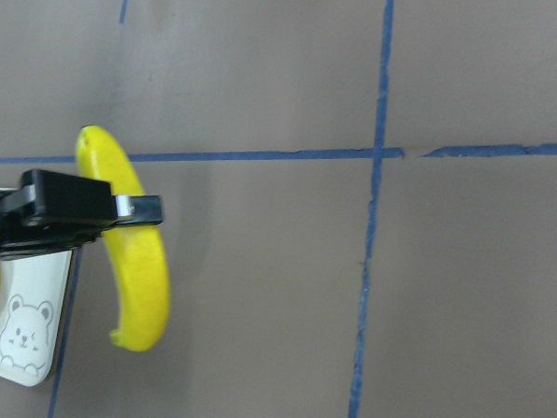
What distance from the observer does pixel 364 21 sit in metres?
0.461

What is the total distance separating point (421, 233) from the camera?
398 mm

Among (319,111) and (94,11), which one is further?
(94,11)

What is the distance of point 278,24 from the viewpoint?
51.1 cm

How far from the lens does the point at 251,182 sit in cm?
48.9

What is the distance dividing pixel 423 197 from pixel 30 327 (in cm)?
55.8

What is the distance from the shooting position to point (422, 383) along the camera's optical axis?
37.6 centimetres

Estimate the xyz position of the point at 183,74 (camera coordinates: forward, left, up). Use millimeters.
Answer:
(565, 124, 176)

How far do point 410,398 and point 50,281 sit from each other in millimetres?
496

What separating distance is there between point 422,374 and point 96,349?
0.398 m

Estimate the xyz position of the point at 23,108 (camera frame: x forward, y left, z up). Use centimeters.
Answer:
(71.3, 42.2, 16.7)

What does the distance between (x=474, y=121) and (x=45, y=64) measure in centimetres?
66.3

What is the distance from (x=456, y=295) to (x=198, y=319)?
275 mm

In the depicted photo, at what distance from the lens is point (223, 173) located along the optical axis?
0.509 meters

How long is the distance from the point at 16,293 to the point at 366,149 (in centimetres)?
54.9

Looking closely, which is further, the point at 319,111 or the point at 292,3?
the point at 292,3

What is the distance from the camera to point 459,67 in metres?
0.409

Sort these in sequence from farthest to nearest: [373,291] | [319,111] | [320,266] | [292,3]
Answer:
[292,3]
[319,111]
[320,266]
[373,291]

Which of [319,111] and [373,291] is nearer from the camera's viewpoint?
[373,291]

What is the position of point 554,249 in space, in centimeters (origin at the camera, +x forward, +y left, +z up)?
(35.0, -22.3, -3.3)

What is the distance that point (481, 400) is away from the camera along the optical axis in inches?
13.95

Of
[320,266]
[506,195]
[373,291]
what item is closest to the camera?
[506,195]

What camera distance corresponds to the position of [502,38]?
1.298ft
